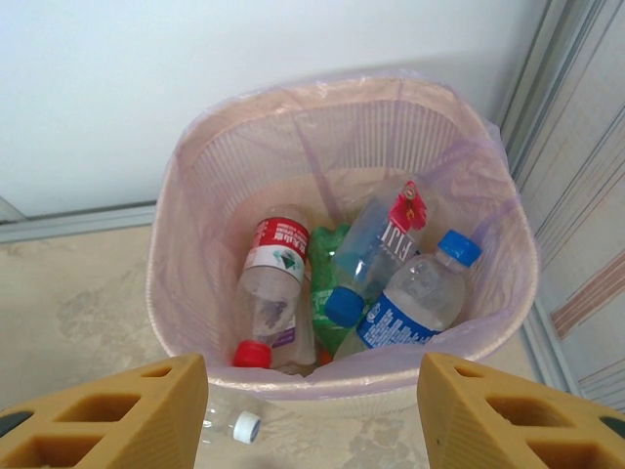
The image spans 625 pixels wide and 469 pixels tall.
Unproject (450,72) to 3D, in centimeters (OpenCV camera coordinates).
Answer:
(20.4, -23.2, 55.6)

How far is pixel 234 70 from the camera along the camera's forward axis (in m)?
0.541

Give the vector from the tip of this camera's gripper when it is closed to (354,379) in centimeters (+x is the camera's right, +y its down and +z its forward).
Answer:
(2.2, 4.2, 10.4)

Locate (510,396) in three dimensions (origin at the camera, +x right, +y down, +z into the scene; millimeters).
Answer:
(37, 30, 71)

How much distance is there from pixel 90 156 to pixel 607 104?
740mm

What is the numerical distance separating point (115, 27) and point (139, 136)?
0.600 feet

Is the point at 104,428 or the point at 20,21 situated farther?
the point at 20,21

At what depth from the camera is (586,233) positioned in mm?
441

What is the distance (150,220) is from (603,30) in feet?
2.186

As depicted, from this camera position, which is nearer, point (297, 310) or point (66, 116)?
point (297, 310)

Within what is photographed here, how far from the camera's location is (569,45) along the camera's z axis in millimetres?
426

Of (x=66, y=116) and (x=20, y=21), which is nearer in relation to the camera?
(x=20, y=21)

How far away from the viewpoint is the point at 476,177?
0.288m

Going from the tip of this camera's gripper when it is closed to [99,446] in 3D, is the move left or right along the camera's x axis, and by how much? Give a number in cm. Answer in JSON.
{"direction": "left", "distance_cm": 3.2}

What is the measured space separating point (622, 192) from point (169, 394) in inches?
18.21

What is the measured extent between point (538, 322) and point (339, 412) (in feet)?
0.993

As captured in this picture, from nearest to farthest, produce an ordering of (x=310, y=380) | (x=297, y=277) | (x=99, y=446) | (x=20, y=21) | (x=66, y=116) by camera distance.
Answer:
(x=99, y=446) → (x=310, y=380) → (x=297, y=277) → (x=20, y=21) → (x=66, y=116)

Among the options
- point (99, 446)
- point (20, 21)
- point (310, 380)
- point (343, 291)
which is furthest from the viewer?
point (20, 21)

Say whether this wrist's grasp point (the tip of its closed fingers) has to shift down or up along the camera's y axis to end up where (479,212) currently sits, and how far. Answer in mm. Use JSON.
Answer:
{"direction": "up", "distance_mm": 49}

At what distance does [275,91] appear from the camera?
334 millimetres

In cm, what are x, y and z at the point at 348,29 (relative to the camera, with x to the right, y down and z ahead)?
(4.9, -26.3, 49.8)

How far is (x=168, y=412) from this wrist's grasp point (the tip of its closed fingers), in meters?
0.035

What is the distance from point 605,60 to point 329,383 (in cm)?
42.0

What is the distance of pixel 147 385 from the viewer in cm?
7.4

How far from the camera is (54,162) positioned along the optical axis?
67.4 cm

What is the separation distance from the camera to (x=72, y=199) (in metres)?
0.760

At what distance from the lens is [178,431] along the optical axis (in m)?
0.076
